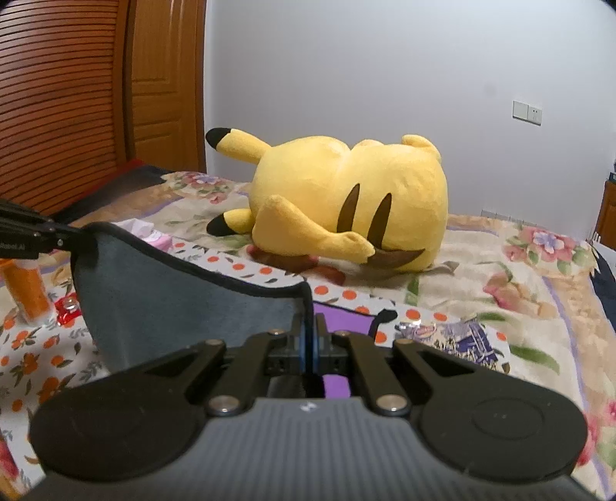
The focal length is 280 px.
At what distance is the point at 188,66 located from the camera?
144.9 cm

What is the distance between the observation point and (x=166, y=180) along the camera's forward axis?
87.4 centimetres

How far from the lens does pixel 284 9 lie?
1230 millimetres

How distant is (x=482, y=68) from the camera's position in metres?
0.998

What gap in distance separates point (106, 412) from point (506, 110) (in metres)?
1.612

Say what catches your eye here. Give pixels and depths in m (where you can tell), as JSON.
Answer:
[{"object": "orange bottle", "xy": [27, 289]}, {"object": "towel", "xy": [184, 300], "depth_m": 0.179}]

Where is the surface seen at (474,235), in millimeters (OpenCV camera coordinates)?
(409, -41, 621)

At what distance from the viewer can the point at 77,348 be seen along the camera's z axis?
26.1 cm

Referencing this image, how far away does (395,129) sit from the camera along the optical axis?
1.339 meters

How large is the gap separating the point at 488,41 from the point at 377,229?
53.82 inches

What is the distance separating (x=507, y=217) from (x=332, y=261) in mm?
1275

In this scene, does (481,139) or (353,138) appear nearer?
(481,139)

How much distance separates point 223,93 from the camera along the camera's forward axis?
163.6 cm

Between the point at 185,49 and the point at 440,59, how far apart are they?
152.5cm

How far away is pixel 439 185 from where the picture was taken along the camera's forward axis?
422mm

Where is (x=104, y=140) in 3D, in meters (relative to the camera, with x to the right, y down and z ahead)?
(-0.683, -0.373, 0.721)

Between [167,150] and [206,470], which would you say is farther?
[167,150]
